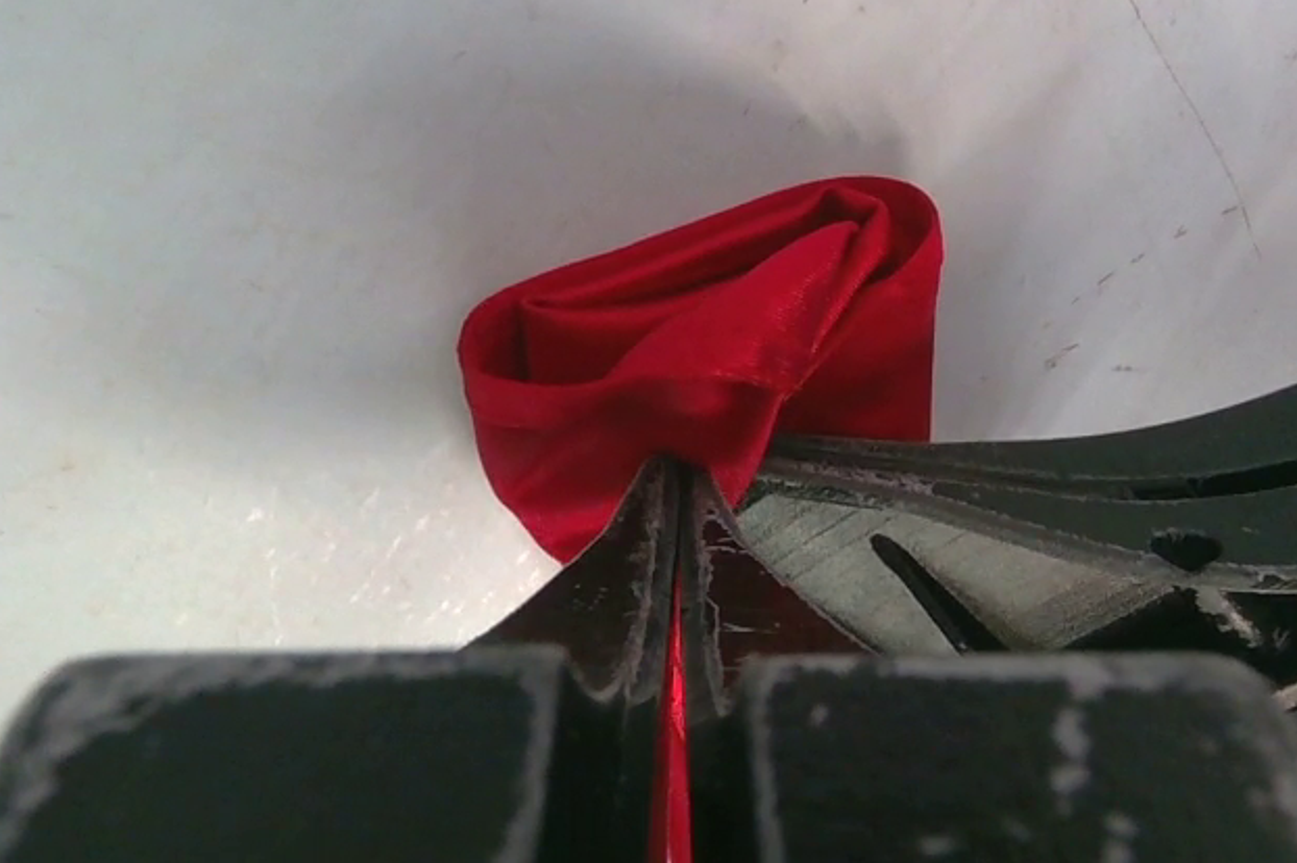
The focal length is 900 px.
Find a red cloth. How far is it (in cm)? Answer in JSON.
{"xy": [739, 332], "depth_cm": 13.6}
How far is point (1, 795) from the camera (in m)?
0.031
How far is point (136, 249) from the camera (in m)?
0.108
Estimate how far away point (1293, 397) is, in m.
0.152
